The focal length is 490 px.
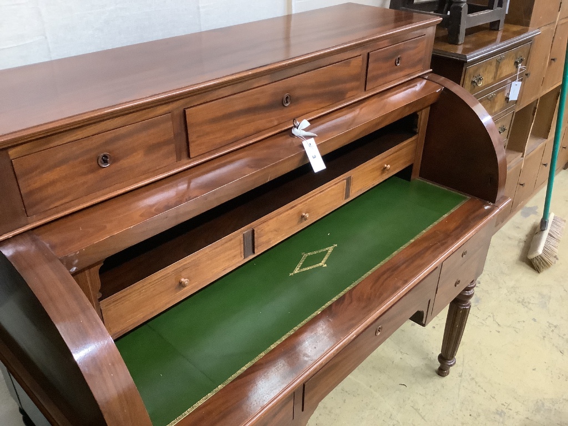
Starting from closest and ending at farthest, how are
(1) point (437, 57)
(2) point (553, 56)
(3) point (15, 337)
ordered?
(3) point (15, 337) → (1) point (437, 57) → (2) point (553, 56)

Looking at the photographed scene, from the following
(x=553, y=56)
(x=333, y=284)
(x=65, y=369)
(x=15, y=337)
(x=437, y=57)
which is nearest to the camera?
(x=65, y=369)

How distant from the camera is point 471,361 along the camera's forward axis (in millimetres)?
2051

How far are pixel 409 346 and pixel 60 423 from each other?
1.57 metres

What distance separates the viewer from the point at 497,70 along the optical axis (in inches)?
78.2

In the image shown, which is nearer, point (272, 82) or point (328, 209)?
point (272, 82)

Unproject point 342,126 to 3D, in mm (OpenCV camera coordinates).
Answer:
(151, -222, 1252)

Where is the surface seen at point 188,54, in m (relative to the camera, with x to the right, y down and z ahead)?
(-0.22, -0.37, 1.15)

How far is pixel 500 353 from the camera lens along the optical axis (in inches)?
82.4

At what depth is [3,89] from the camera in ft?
3.09

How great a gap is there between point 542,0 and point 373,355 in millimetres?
1752

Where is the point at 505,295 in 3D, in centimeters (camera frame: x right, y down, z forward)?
(110, 41, 241)

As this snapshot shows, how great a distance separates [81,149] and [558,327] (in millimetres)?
2229

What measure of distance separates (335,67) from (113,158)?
0.62m

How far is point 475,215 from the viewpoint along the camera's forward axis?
1.49 metres

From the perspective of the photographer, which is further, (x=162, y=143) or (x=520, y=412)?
(x=520, y=412)

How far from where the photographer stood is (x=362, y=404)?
6.15ft

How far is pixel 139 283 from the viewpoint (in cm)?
99

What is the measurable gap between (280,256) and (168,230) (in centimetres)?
32

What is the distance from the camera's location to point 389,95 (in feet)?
4.65

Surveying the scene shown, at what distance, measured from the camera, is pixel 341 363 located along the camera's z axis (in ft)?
3.69

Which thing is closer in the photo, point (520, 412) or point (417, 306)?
point (417, 306)

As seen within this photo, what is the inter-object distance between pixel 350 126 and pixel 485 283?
1605 millimetres
